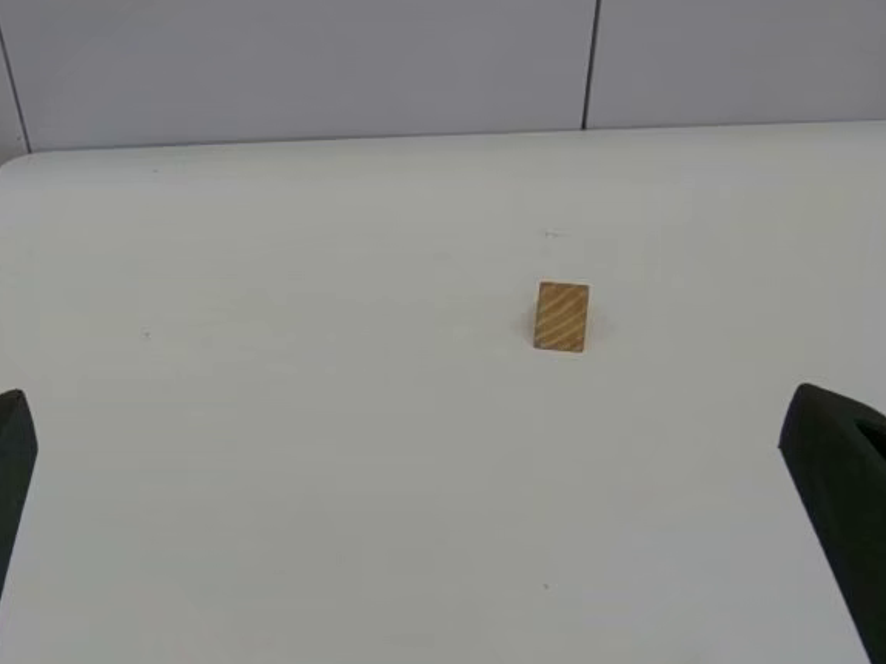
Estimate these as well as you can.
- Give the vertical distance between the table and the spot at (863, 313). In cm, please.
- Roughly 0.0 centimetres.
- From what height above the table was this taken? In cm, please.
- Roughly 29.0 centimetres.
